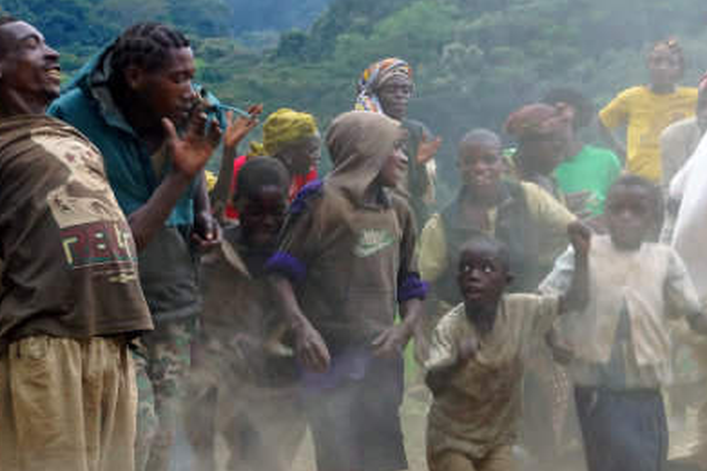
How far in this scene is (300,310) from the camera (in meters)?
5.17

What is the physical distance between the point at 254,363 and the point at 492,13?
3386 cm

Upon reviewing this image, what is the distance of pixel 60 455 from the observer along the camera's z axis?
12.1ft

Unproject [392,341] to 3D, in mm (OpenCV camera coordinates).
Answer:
(158, 431, 5097)

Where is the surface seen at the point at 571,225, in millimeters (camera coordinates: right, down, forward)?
(910, -42, 5228)

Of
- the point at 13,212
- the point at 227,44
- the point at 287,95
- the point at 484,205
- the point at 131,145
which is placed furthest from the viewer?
the point at 227,44

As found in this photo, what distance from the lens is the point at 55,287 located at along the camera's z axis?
12.1 ft

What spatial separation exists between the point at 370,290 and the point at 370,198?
391 mm

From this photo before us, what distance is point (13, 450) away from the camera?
372 centimetres

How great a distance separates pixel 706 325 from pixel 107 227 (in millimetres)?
2948

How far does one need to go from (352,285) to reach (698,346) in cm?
179

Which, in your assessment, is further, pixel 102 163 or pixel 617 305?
pixel 617 305

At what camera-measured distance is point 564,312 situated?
541cm

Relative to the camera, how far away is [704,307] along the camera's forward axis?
580 centimetres

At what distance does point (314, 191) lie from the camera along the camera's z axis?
5.25 m

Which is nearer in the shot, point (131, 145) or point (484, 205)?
point (131, 145)

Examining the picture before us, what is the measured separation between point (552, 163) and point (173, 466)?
9.06ft

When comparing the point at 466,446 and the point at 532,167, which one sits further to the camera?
the point at 532,167

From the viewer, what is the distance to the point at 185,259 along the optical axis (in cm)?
477

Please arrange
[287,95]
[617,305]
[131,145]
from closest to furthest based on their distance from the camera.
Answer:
[131,145], [617,305], [287,95]

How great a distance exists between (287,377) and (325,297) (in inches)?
20.9

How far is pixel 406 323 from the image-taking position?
5216mm

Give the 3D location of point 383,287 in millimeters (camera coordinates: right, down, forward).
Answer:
(125, 216, 5256)
